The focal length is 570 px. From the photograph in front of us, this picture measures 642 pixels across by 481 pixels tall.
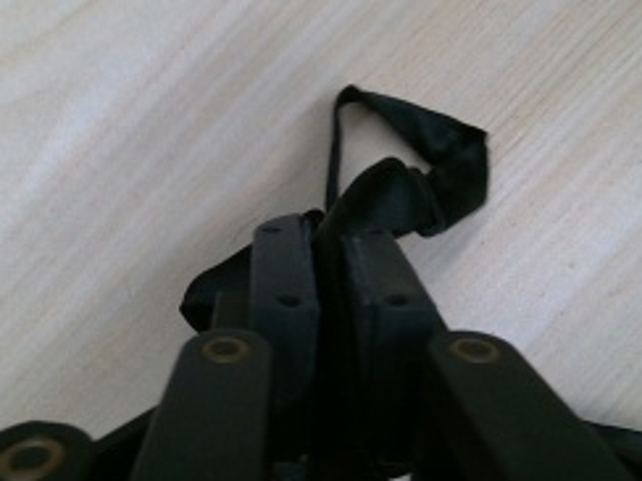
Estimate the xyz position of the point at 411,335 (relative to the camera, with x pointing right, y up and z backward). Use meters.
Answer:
(0.013, -0.014, -0.085)

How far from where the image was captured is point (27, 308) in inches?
5.37

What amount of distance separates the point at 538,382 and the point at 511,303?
85 millimetres

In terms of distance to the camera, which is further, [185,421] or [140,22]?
[140,22]

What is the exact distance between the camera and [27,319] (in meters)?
0.136

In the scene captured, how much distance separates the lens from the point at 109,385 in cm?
13.7

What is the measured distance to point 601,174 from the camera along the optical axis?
0.161 meters

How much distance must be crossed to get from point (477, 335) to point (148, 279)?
88 millimetres

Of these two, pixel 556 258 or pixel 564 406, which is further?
pixel 556 258

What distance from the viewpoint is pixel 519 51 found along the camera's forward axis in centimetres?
16.3

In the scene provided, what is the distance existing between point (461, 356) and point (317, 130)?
0.294 ft

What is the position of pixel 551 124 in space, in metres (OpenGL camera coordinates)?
(0.062, 0.031, -0.161)

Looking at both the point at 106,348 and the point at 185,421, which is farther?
the point at 106,348

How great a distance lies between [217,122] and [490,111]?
7.4 centimetres

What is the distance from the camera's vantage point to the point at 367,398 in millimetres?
87

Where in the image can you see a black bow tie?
(406, 174)

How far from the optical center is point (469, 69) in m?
0.160

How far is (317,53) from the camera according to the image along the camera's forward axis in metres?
0.155
